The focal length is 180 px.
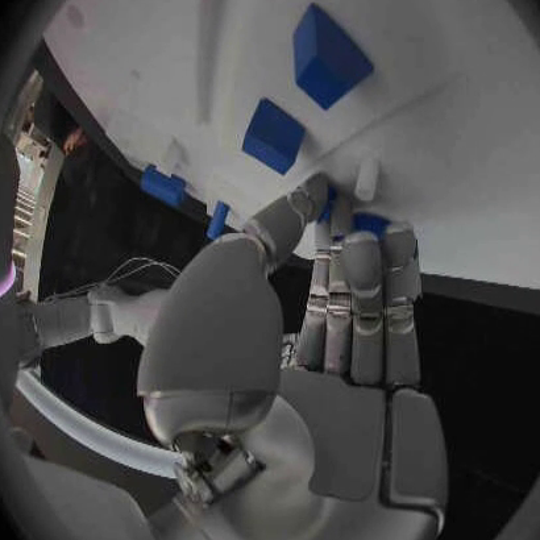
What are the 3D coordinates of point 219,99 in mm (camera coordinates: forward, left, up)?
(74, 27, 68)

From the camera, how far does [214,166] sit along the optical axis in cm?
15.1

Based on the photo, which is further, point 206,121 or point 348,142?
point 206,121

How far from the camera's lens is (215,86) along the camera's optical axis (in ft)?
0.22

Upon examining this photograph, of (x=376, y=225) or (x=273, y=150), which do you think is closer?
(x=273, y=150)

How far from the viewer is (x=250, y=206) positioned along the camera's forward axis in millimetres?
196

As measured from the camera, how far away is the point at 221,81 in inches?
2.49

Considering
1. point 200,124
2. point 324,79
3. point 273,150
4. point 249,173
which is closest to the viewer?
point 324,79

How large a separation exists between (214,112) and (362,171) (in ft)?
0.28

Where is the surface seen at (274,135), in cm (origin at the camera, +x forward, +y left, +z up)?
(5.9, -0.1, 3.9)

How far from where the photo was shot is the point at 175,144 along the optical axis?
135 millimetres

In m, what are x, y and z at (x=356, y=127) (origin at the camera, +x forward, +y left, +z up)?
(0.051, -0.029, 0.040)

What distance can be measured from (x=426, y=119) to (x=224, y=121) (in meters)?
0.10

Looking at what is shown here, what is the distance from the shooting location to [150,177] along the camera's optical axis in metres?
0.20

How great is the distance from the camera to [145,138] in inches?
5.32

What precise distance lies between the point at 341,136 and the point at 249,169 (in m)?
0.08

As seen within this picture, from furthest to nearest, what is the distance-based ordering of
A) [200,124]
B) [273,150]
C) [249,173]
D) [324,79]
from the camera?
[249,173]
[200,124]
[273,150]
[324,79]

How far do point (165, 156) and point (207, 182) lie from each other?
0.07m

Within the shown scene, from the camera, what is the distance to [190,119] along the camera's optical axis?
95mm

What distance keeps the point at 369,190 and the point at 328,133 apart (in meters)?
0.03

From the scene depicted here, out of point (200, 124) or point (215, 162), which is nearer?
point (200, 124)

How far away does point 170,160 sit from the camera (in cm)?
14.5

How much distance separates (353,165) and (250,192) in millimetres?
109
